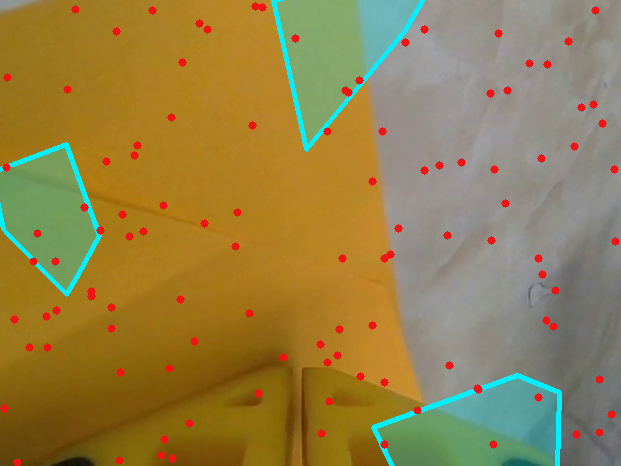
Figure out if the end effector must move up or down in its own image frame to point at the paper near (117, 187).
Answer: up
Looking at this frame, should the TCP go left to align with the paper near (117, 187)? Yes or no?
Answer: yes
